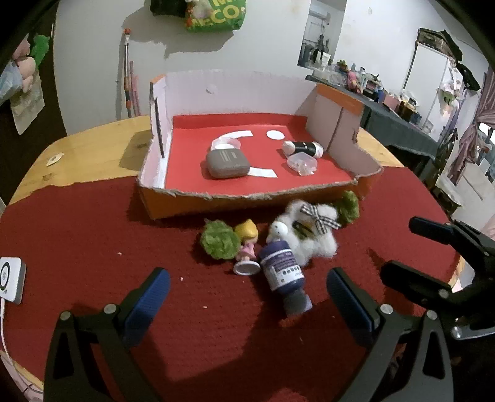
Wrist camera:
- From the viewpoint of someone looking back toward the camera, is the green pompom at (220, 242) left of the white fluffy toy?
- No.
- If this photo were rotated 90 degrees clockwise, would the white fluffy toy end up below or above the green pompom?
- Below.
